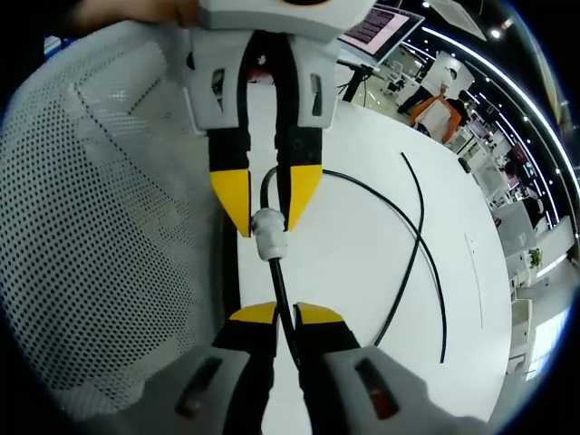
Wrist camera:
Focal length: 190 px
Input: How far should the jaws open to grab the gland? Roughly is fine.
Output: 17 millimetres
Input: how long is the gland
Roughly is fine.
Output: 30 millimetres, roughly.
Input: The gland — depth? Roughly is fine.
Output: Around 109 millimetres.
